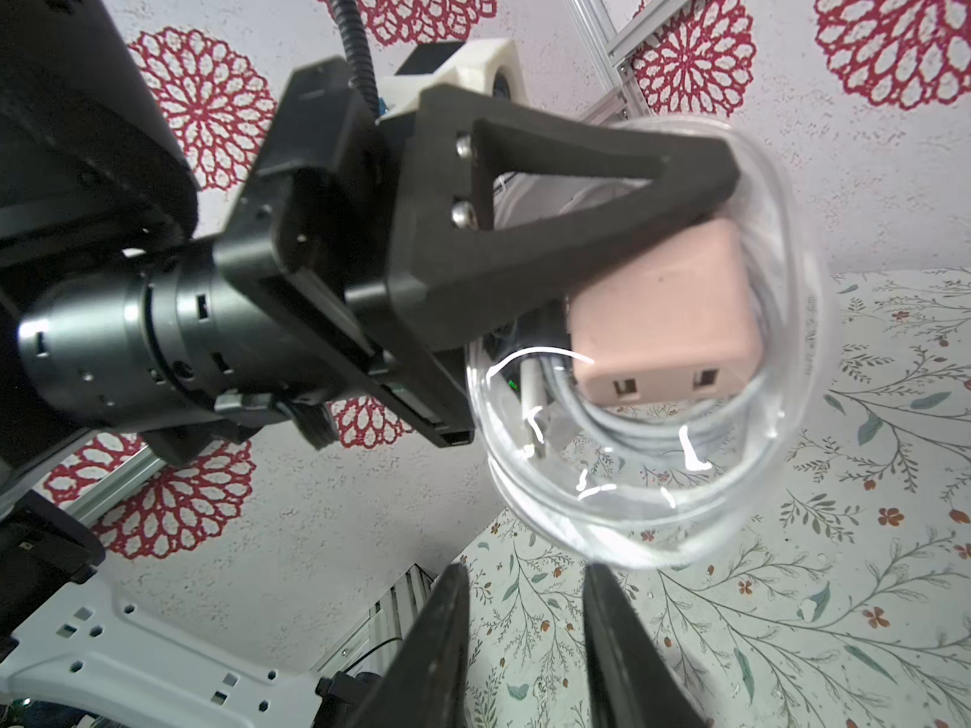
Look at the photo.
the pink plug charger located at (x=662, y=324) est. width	4 cm.
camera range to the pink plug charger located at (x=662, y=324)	9 cm.
